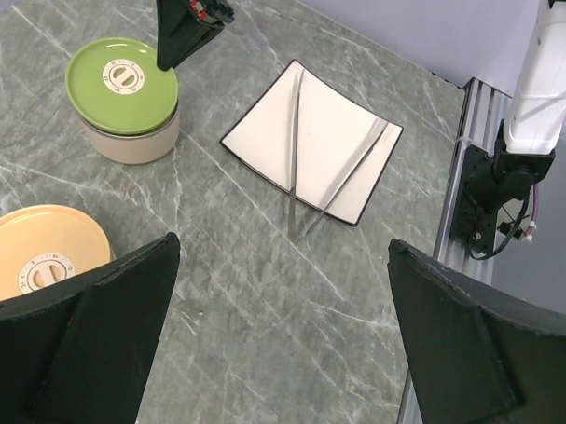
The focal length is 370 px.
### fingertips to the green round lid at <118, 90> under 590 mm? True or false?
true

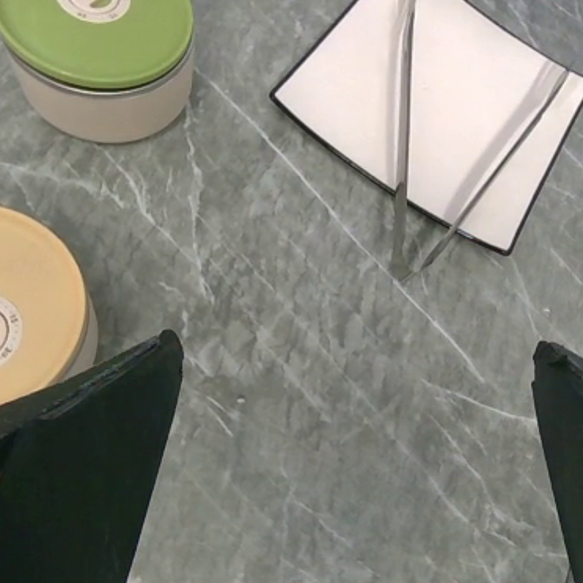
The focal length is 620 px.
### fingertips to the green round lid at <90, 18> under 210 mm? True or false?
false

